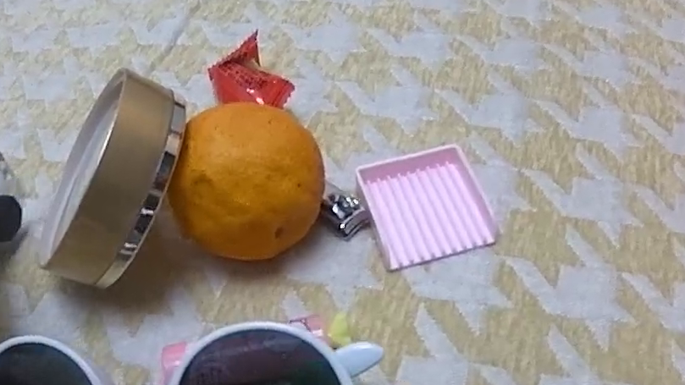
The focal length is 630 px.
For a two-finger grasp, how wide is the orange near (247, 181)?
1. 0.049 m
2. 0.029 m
1. 0.049 m
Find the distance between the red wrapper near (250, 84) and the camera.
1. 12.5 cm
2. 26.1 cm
2. 26.1 cm
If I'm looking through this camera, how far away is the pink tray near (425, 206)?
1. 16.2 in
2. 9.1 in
2. 9.1 in
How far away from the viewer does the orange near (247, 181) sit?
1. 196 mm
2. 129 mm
1. 196 mm
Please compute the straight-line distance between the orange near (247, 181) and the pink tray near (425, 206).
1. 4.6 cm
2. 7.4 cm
2. 7.4 cm
